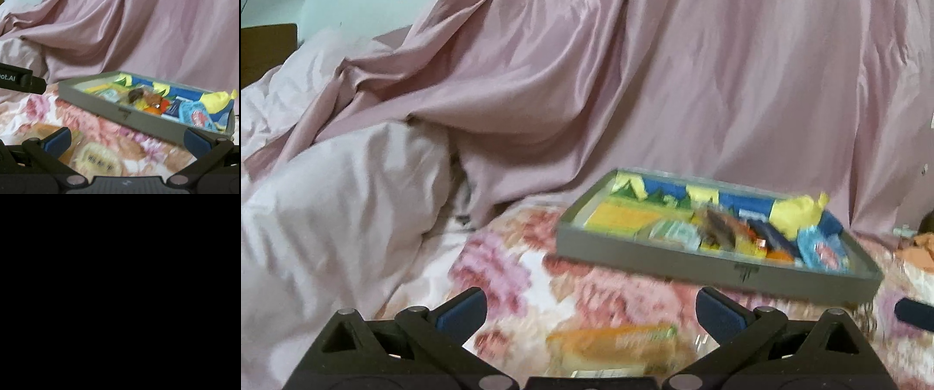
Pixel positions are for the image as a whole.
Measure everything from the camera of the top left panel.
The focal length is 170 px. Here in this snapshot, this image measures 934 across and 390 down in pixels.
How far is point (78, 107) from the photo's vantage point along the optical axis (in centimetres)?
35.8

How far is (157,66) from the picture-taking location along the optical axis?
1.882 ft

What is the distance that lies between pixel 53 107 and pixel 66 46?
19.9cm

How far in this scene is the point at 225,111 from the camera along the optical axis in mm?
322

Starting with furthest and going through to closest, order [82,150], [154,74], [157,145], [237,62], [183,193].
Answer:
[154,74] > [237,62] > [157,145] > [82,150] > [183,193]

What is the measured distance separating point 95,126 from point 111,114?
52 mm

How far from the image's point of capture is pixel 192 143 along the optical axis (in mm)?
109

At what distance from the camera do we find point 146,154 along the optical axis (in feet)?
0.911

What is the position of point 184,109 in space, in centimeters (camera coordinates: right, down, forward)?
(11.1, 2.3, 28.6)

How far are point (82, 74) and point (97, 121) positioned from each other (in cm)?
26.9

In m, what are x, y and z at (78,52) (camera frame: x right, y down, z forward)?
(-0.130, -0.137, 0.527)

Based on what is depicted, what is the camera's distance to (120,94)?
0.335 metres

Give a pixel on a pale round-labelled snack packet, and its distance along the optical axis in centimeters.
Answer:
[99,159], 24.7 centimeters

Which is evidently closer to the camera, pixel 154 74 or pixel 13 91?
pixel 13 91

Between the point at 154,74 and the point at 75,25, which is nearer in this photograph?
the point at 75,25

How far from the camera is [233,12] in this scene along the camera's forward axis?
1.286 ft

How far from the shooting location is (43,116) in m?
0.394

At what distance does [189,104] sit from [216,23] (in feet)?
1.003
